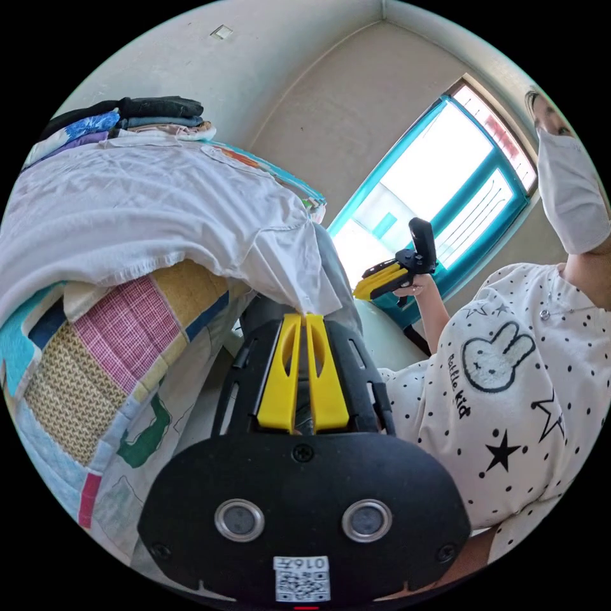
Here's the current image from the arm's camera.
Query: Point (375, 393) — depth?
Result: 0.07 metres
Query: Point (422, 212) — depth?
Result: 1.53 metres
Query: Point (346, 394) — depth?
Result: 0.07 metres
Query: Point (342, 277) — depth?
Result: 0.38 metres
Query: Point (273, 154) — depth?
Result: 1.29 metres
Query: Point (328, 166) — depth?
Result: 1.29 metres
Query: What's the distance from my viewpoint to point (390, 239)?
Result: 1.81 metres
